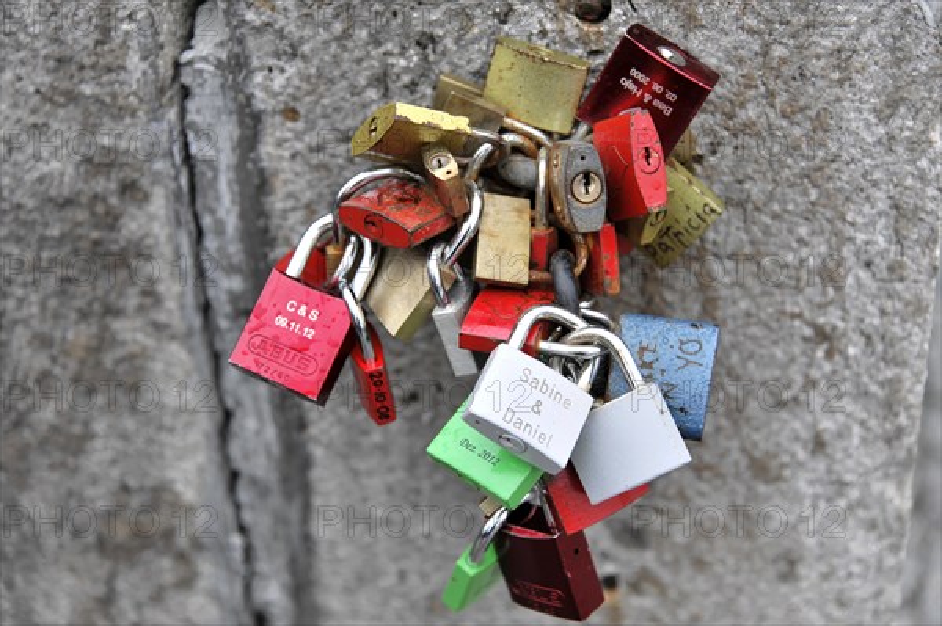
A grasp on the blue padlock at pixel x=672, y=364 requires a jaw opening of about 4.6 cm.
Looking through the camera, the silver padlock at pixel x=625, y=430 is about 54.8 cm away.
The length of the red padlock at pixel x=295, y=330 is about 6.6 cm.
